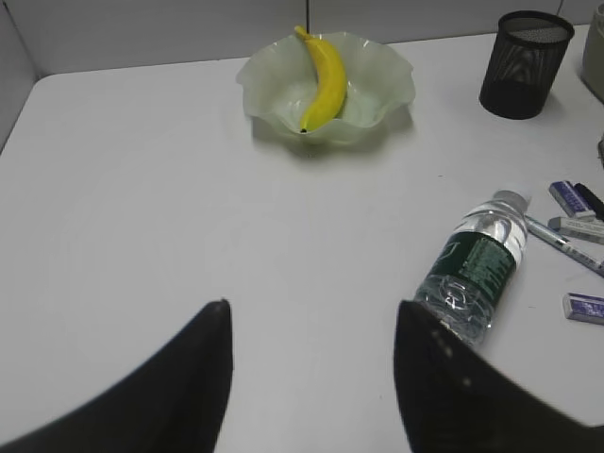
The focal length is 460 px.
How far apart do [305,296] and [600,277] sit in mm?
267

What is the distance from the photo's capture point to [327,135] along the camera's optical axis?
52.7 centimetres

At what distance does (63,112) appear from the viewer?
612 mm

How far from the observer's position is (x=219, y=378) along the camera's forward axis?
105 millimetres

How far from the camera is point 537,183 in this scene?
0.505m

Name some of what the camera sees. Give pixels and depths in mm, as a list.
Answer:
- bottle (472, 268): 363 mm

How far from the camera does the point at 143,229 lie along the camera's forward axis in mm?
470

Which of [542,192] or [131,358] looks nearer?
[131,358]

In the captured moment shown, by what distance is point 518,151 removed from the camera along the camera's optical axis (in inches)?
21.36

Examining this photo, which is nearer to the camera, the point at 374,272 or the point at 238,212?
the point at 374,272

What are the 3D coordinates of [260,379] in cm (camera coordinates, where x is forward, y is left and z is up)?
(36.1, 3.3, -13.3)

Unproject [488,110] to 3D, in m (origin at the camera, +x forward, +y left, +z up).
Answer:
(0.599, -0.238, 0.125)

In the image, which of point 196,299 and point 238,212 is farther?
point 238,212

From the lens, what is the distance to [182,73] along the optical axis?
0.677 m

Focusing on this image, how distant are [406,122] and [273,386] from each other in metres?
0.368

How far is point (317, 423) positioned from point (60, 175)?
1.286ft

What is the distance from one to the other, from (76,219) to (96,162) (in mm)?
89

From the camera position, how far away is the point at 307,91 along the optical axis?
63.3 cm
